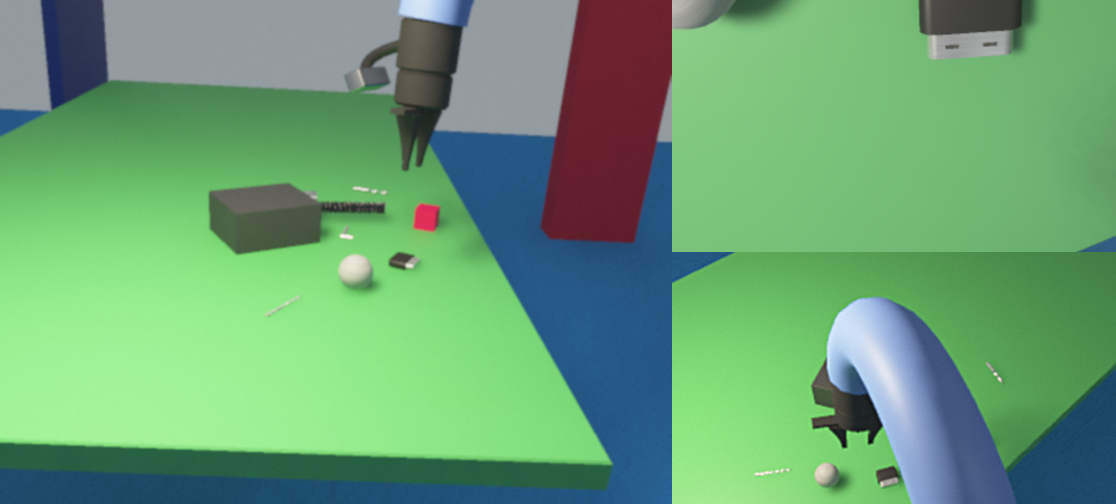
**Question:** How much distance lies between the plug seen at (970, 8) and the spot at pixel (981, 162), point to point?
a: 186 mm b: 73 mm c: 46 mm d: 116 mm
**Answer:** b

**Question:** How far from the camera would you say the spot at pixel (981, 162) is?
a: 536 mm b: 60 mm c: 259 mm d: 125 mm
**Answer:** c

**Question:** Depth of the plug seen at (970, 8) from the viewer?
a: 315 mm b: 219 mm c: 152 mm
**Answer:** b

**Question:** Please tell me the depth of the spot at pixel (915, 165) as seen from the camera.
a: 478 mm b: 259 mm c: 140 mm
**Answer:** b

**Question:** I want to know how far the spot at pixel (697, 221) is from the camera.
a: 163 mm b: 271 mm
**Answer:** b

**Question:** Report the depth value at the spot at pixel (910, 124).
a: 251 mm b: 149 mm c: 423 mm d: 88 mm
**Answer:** a

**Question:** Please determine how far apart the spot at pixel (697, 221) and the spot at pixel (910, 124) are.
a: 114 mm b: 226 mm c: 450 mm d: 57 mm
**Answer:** a

